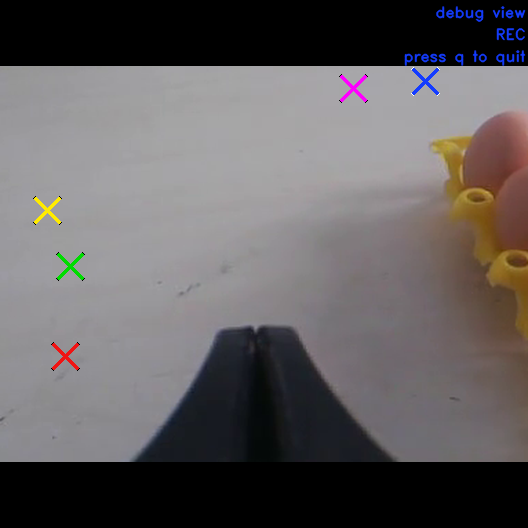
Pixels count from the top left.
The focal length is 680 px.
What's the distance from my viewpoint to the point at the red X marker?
~33.9 centimetres
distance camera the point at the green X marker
~39.0 centimetres
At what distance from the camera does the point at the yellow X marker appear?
~43.6 centimetres
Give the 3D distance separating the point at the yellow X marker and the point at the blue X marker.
~30.7 centimetres
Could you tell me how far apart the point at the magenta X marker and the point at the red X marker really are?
~31.7 centimetres
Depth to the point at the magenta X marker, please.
~53.3 centimetres
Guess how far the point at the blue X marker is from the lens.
~53.5 centimetres
